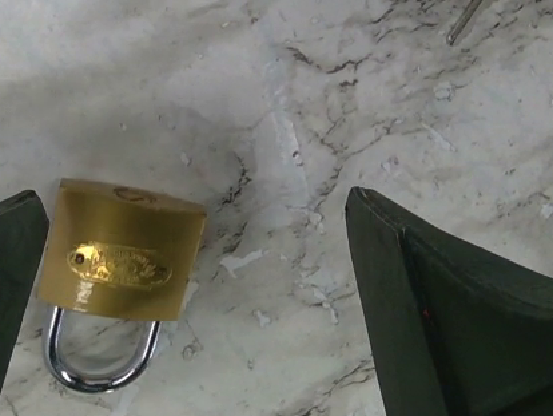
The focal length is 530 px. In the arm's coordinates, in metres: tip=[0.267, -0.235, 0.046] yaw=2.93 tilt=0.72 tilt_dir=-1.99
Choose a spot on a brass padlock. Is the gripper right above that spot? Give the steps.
Brass padlock: pixel (122, 252)
Going straight down, the gripper lands at: (180, 173)
Error right in the image ≈ -0.020 m
Error up in the image ≈ -0.021 m
Image right, in the arm's axes = (cos(yaw), sin(yaw)) = (cos(2.93), sin(2.93)) = (-0.978, 0.210)
Image up, in the arm's axes = (-sin(yaw), cos(yaw)) = (-0.210, -0.978)
Move = error right · image right + error up · image up = -0.020 · (-0.978, 0.210) + (-0.021) · (-0.210, -0.978) = (0.024, 0.016) m
New position = tip + move = (0.267, -0.235) + (0.024, 0.016) = (0.291, -0.219) m
Length of the move = √(0.024² + 0.016²) = 0.029 m
Lined up (within 0.02 m)? 0.029 ≥ 0.02, so no
